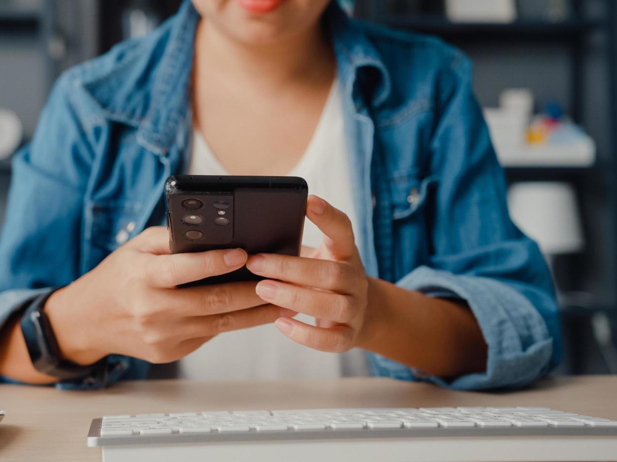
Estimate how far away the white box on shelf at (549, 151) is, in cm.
216.8
